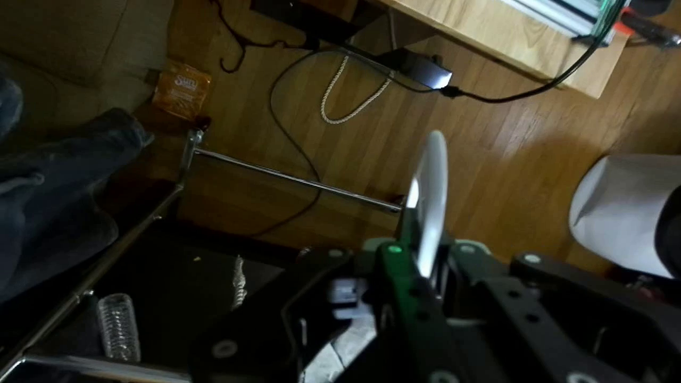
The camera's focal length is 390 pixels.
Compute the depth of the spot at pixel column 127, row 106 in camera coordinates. 104 centimeters
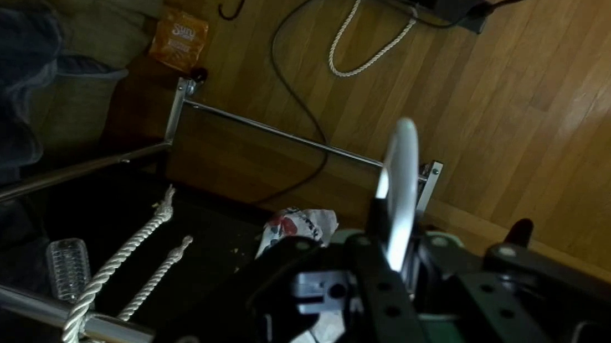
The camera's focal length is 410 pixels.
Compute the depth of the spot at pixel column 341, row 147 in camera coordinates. 119 centimeters
